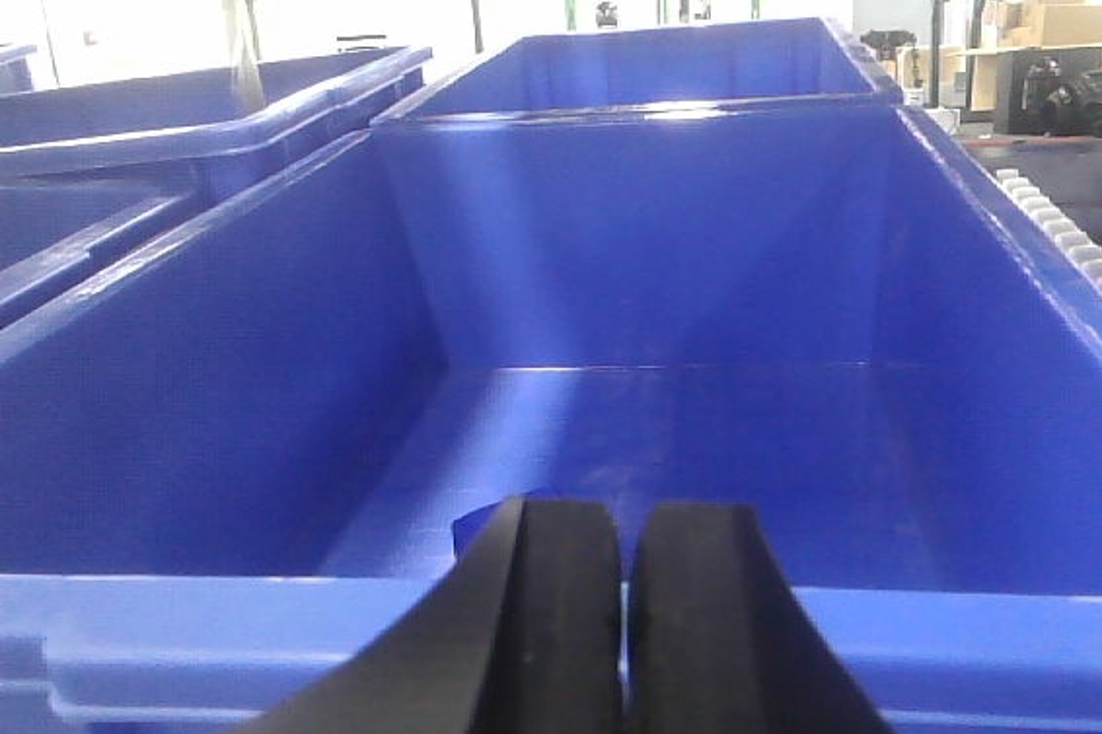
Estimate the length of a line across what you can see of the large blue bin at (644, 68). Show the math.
True size ≈ 31.8 cm
Edge pixels: (449, 76), (873, 59)
Size in pixels = √((873 − 449)² + (76 − 59)²) = 424 px
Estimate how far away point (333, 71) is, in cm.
87.2
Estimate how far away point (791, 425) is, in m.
0.55
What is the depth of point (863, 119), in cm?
55.7
